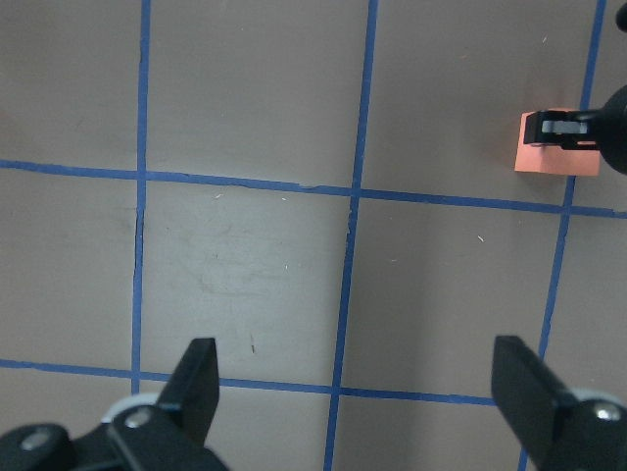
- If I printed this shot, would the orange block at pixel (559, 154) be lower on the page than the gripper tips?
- No.
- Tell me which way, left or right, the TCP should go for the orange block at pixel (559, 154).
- Right.
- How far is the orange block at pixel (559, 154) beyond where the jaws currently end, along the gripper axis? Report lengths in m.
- ~0.314 m.
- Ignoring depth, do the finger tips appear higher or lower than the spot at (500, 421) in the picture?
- Higher.
